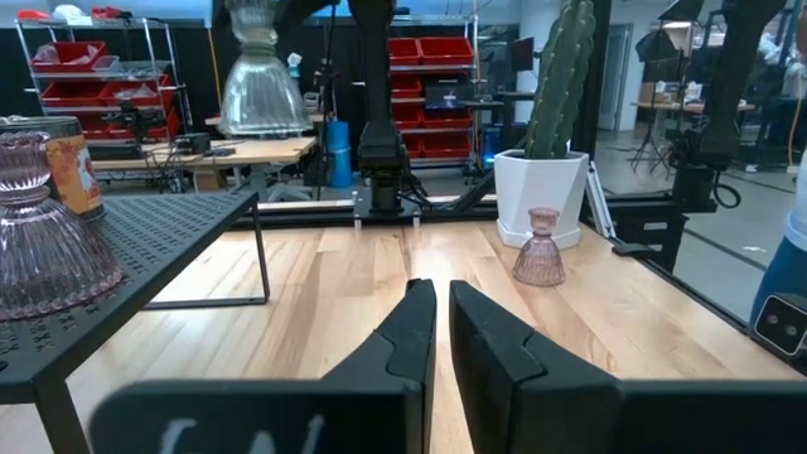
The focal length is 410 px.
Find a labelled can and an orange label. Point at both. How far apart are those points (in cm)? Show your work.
Labelled can: at (71, 183), depth ≈ 35.4 cm
Orange label: at (68, 155), depth ≈ 35.2 cm
Difference in the image plane ≈ 2.4 cm
Depth difference = 35.4 - 35.2 = 0.2 cm
Distance = √(difference in the image plane² + depth difference²) = √(2.4² + 0.2²) = 2.4 cm
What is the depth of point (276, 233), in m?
0.733
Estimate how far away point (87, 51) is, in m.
2.727
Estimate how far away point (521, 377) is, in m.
0.060
